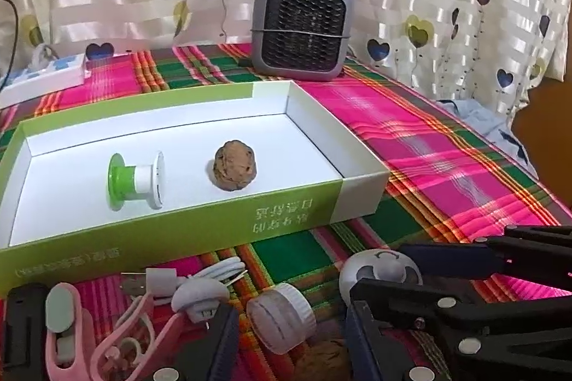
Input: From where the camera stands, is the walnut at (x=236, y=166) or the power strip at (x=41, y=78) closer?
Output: It looks like the walnut is nearer.
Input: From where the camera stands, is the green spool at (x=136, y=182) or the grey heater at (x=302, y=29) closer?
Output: It looks like the green spool is nearer.
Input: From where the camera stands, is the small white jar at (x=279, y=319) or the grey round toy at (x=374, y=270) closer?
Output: It looks like the small white jar is nearer.
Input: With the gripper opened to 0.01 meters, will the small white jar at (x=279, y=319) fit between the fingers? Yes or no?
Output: No.
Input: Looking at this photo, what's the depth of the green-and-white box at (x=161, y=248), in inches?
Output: 6 inches, roughly.
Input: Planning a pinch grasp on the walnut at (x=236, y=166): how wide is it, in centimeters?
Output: I'd estimate 3 centimeters.
